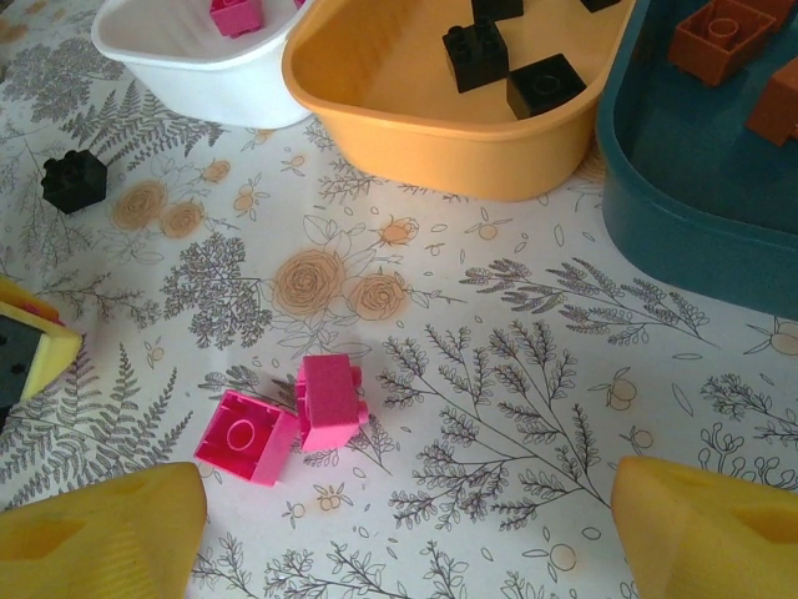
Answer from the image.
the teal tray at (730, 230) forward distance from tips along the gripper's pointing direction	7.4 centimetres.
hand lateral shift for the teal tray at (730, 230)	Right 10.0 centimetres.
the brown lego at (774, 115) axial distance ahead of gripper	16.2 centimetres.
the brown lego at (774, 115) in-plane TCP correction	Right 16.9 centimetres and up 5.5 centimetres.
